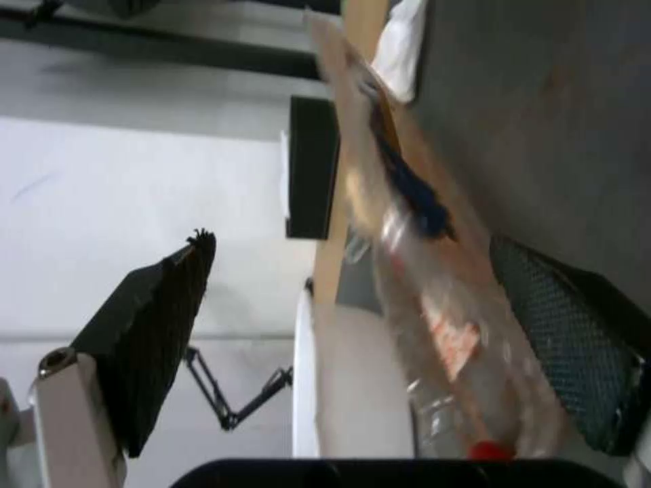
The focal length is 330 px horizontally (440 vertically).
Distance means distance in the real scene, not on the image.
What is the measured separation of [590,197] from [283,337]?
1.030 m

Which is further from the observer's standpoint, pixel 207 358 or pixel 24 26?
pixel 207 358

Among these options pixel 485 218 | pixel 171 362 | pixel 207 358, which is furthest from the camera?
pixel 207 358

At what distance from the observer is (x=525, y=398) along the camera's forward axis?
0.166 meters

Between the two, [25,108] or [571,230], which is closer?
[571,230]

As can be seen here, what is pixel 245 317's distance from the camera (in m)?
1.041

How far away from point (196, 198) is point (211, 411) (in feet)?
2.207

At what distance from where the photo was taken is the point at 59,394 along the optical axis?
0.065 m

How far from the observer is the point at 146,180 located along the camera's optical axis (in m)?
0.760

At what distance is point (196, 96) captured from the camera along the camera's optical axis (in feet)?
2.696

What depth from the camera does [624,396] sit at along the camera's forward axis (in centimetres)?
6.9

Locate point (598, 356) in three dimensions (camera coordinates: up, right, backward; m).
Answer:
(-0.020, 0.062, -0.075)

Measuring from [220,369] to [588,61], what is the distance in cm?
111.7

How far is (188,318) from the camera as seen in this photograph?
0.345 feet

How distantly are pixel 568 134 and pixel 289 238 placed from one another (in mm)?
604

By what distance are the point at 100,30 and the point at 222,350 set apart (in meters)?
0.706

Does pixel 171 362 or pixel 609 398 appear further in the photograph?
pixel 171 362

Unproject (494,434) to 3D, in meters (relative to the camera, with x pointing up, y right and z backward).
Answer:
(-0.083, 0.095, -0.186)

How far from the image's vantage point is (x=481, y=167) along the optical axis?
21.3 cm

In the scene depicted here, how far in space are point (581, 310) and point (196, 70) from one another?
97.4 cm

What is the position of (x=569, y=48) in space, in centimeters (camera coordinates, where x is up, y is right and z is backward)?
(6.6, 11.2, -15.1)

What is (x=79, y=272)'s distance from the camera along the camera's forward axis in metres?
0.864

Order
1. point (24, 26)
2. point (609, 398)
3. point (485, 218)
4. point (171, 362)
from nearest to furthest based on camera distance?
point (609, 398)
point (171, 362)
point (485, 218)
point (24, 26)
